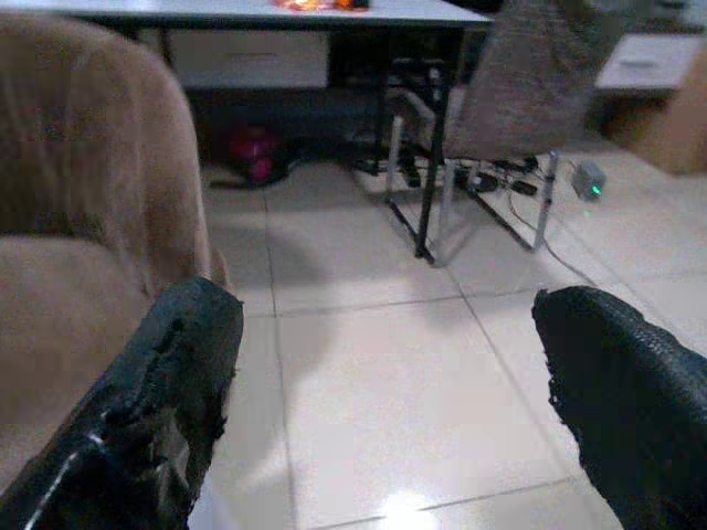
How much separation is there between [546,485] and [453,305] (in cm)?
51.7

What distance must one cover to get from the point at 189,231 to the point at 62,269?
27.3 cm

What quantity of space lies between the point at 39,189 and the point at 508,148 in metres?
1.08

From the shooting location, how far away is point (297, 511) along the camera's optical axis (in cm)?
83.6

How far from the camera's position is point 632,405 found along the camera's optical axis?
2.79 inches

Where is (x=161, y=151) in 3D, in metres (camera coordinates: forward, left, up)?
(0.646, 0.279, 0.158)

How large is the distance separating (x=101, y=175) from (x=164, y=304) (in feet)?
2.38

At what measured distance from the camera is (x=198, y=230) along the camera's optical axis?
2.180 feet

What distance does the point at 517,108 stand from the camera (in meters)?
1.11

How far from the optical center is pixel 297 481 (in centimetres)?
87.7

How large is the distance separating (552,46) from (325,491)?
1053 millimetres

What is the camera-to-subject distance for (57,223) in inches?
32.32

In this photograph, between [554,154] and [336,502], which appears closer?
[336,502]

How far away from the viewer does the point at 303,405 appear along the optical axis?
1010mm

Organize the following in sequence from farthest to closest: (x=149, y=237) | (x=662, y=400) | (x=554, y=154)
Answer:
(x=554, y=154)
(x=149, y=237)
(x=662, y=400)

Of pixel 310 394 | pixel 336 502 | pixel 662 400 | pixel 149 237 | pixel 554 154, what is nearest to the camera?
pixel 662 400

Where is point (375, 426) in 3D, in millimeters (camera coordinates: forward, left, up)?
(977, -45, -363)

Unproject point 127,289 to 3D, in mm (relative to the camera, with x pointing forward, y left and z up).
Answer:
(731, 373, -47)

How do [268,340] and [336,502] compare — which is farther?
[268,340]

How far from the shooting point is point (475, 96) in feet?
3.56

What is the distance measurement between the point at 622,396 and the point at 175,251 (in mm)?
661

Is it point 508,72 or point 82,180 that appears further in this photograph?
point 508,72

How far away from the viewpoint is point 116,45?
0.75 meters
